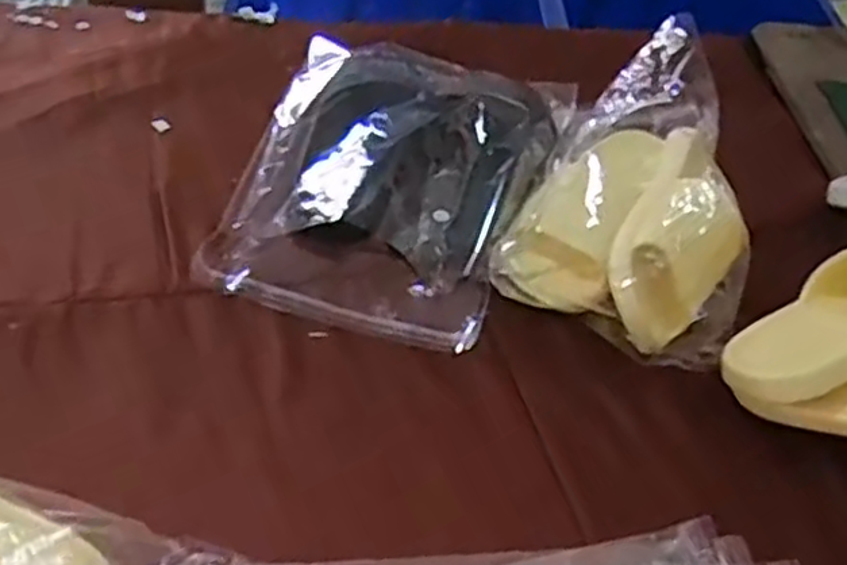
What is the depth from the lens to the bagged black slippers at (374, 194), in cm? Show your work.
Edge pixels: (429, 54), (323, 323)
Actual size across the view ≈ 26.6 cm
Size in pixels = √((429 - 323)² + (323 - 54)²) = 289 px
Focal length ≈ 880 px
Depth = focal length × actual size / size in pixels = 880 × 26.6 / 289 = 81.0 cm
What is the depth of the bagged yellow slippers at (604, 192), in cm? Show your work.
Edge pixels: (688, 13), (544, 309)
Actual size across the view ≈ 28.3 cm
Size in pixels = √((688 - 544)² + (309 - 13)²) = 329 px
Depth = focal length × actual size / size in pixels = 880 × 28.3 / 329 = 75.7 cm
